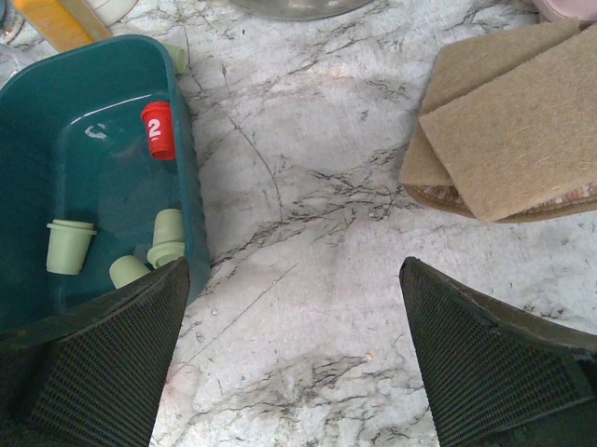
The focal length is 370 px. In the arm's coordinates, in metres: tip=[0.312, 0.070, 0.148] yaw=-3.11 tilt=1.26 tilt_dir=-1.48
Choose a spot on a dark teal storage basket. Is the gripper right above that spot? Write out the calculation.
Dark teal storage basket: at (77, 162)
Spot straight below the gripper: (325, 315)
Gap right in the image: about -0.234 m
Gap up in the image: about 0.147 m
Image right, in the arm's axes = (cos(yaw), sin(yaw)) = (cos(-3.11), sin(-3.11)) = (-1.000, -0.032)
Image up, in the arm's axes = (-sin(yaw), cos(yaw)) = (0.032, -1.000)
Move = gap right * image right + gap up * image up = -0.234 * (-1.000, -0.032) + 0.147 * (0.032, -1.000) = (0.239, -0.140) m
Target = tip + move = (0.312, 0.070) + (0.239, -0.140) = (0.551, -0.070) m
Length of the move = sqrt(0.239^2 + (-0.140)^2) = 0.277 m
Lined up (within 0.02 m)? 0.277 >= 0.02, so no
